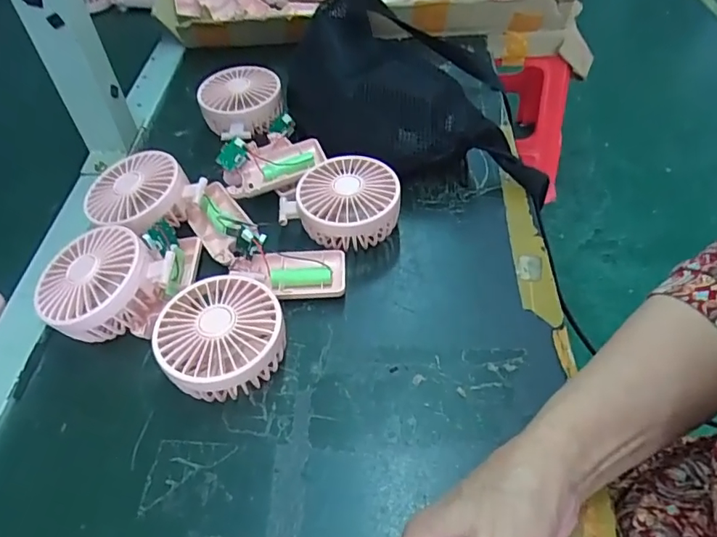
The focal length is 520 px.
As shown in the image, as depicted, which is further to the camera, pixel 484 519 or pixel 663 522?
pixel 663 522

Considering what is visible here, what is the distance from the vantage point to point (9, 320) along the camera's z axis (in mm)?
413

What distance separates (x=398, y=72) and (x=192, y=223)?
23.4cm

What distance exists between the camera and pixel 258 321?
35.7cm

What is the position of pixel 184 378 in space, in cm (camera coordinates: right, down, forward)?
(-11.1, 7.1, 33.5)

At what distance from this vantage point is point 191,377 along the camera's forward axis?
1.095 feet

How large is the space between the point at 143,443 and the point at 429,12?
0.584 meters

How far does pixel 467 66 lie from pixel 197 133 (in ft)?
1.044

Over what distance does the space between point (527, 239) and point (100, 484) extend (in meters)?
0.367

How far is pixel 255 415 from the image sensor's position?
357 mm

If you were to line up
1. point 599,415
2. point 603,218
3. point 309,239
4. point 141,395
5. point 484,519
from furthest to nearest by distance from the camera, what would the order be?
1. point 603,218
2. point 309,239
3. point 141,395
4. point 599,415
5. point 484,519

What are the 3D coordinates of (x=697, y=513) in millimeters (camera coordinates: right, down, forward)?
(195, 140, 300)

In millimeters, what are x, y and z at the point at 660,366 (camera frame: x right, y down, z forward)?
(171, 56, 296)

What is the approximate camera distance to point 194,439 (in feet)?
1.146

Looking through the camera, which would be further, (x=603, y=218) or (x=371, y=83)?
(x=603, y=218)

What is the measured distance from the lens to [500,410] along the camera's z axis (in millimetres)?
350

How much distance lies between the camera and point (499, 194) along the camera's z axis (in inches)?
19.32

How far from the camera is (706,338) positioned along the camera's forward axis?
0.297 metres

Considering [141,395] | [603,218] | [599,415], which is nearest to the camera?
[599,415]

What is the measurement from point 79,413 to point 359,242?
244 millimetres

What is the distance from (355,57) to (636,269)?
1214 mm

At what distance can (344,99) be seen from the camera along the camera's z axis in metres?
0.496
